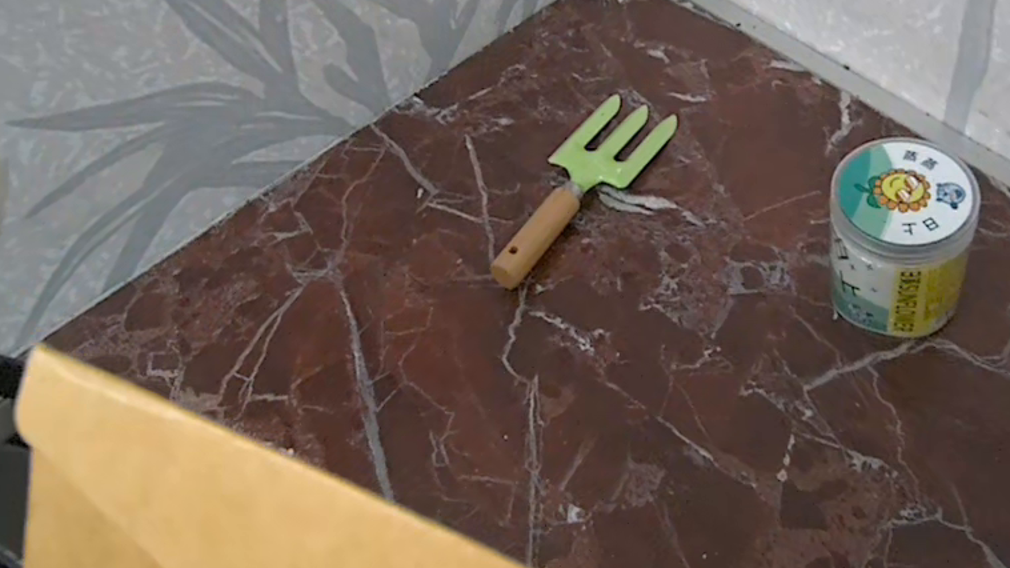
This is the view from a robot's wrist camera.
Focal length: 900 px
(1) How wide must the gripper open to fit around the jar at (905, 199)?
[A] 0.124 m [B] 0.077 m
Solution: [B]
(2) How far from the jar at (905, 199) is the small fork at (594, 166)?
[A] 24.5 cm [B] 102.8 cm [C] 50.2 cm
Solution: [A]
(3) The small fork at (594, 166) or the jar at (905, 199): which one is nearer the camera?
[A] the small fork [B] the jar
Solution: [B]
